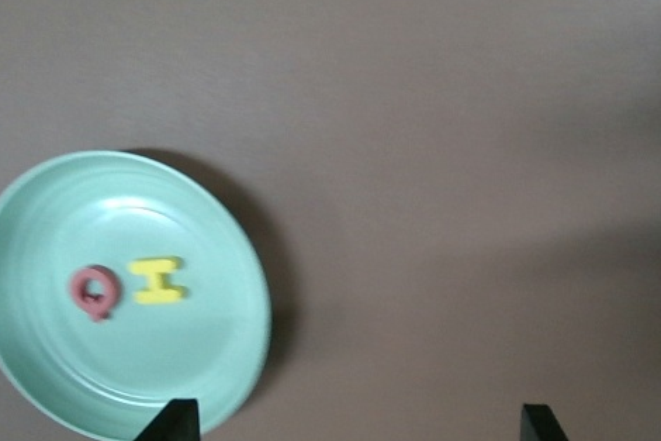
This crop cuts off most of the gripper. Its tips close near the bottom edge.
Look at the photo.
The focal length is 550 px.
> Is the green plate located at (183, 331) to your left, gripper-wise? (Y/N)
Y
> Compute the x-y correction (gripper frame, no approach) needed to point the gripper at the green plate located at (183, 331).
13.4 cm left, 2.9 cm down
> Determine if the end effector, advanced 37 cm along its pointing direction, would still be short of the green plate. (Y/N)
N
